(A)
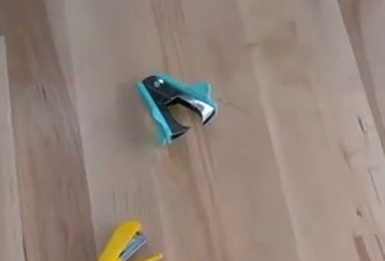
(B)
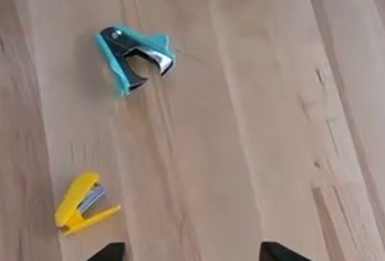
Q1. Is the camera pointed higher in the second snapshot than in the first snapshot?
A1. no

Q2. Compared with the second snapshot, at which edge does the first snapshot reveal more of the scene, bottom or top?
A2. top

